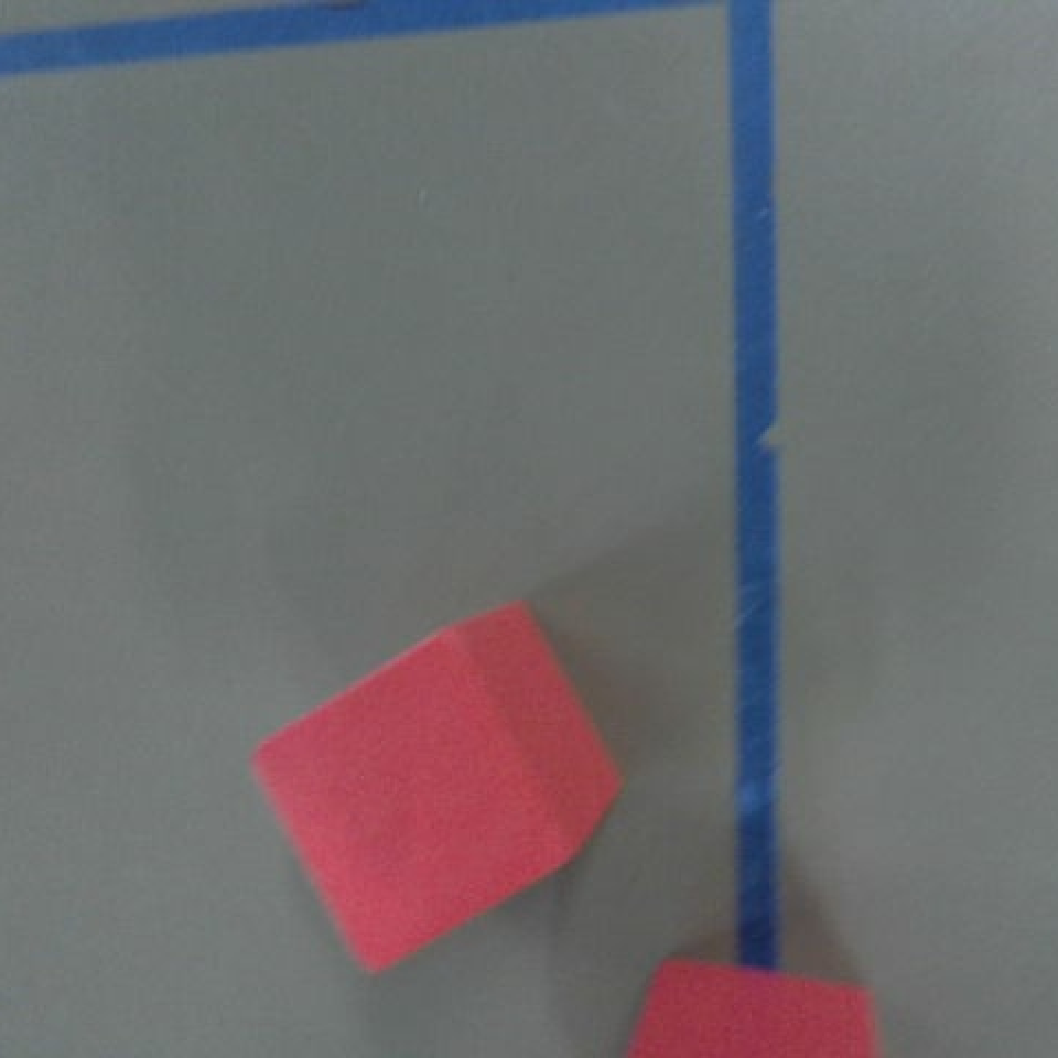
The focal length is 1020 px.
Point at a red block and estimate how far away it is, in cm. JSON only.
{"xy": [455, 776], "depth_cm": 19.5}
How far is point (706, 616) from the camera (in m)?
0.239
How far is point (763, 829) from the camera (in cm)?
23.9
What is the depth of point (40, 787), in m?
0.261
